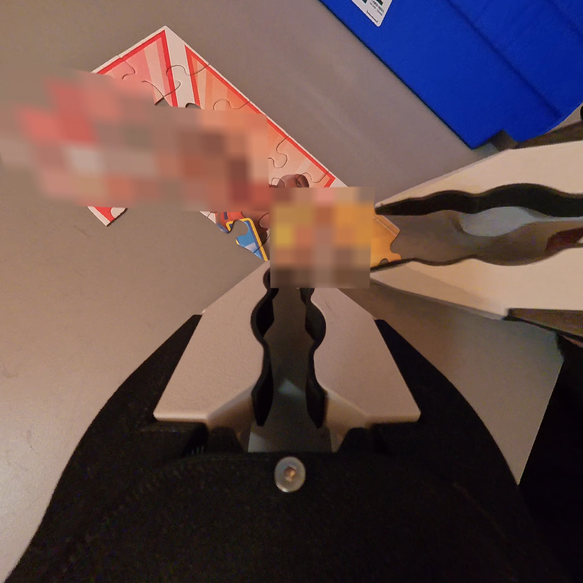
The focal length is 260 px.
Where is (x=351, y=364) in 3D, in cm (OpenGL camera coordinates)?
(1.8, -2.2, -7.7)

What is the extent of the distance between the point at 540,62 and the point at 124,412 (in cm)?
25.1

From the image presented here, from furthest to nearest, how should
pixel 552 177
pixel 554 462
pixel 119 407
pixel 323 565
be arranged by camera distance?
pixel 554 462
pixel 552 177
pixel 119 407
pixel 323 565

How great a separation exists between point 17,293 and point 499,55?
287 millimetres

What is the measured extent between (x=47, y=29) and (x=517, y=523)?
27.4 cm

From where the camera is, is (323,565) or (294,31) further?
(294,31)

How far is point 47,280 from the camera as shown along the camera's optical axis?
0.417 feet

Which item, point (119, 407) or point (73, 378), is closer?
point (119, 407)

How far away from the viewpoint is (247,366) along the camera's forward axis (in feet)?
0.251

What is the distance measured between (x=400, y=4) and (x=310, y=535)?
26.3 cm

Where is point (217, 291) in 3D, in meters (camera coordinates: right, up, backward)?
(-0.040, 0.000, -0.145)

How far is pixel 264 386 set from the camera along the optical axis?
0.239 ft

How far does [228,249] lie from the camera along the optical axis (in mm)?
151

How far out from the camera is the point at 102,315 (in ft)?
0.426

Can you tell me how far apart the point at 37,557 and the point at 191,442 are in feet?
0.087

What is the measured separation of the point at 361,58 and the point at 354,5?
3.0cm

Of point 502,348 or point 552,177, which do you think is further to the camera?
point 502,348

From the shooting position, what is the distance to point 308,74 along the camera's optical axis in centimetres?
18.6

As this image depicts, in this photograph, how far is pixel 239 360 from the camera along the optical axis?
3.09 inches

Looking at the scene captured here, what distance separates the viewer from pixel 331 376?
7.4 centimetres

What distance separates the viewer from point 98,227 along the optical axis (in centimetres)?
13.7

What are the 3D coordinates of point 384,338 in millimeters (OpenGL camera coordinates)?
(31, -16, -87)

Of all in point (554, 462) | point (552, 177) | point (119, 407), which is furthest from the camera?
point (554, 462)
